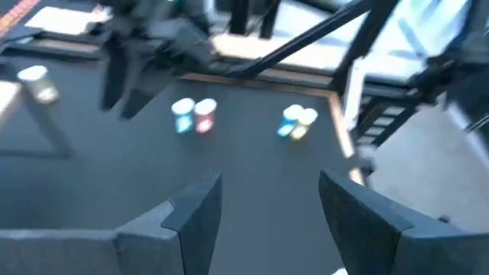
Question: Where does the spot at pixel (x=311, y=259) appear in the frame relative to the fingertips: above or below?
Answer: In the frame, the spot at pixel (x=311, y=259) is below the fingertips.

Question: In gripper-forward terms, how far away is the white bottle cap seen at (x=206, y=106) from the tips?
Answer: I'd say 0.325m.

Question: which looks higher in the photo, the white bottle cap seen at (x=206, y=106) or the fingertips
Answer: The white bottle cap seen at (x=206, y=106) is higher in the photo.

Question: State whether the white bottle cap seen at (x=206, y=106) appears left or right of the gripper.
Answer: I'd say left.

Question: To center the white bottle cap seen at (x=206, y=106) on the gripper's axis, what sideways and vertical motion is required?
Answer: It's 0.080m left and 0.037m down.

